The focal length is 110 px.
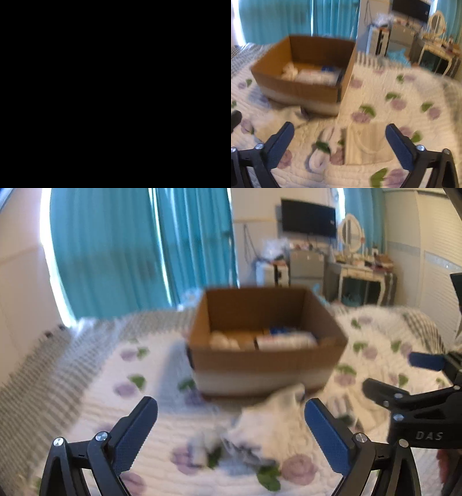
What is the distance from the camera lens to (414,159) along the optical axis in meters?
0.055

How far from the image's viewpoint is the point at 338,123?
0.818 ft

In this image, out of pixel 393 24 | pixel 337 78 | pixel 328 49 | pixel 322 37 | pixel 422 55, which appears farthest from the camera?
pixel 422 55

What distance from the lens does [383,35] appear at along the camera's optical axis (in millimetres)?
1420

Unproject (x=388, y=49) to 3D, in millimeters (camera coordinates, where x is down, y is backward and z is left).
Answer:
(-698, -1562, -658)

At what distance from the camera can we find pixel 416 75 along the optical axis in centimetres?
33.7

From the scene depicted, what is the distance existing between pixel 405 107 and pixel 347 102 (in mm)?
163

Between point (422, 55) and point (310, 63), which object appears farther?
point (422, 55)

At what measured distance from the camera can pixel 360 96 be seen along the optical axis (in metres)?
0.310

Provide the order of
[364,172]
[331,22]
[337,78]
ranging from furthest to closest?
1. [331,22]
2. [337,78]
3. [364,172]

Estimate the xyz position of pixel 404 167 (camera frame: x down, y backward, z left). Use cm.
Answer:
(5.6, -6.3, -4.5)

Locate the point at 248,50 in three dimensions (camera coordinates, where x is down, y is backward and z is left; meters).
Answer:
(-0.276, -0.461, 0.618)

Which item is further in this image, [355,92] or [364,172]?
[355,92]

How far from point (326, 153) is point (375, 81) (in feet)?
0.866

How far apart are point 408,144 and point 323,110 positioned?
7.34 inches

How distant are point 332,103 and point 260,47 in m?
0.701

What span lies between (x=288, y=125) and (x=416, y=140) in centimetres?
26.2

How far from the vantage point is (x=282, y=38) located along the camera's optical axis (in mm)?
1214

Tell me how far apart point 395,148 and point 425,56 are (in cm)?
222.1

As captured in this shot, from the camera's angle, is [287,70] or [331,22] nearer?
[287,70]

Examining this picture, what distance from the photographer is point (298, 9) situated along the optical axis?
1259 mm

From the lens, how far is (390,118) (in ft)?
0.864

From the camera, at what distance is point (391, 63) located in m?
0.445
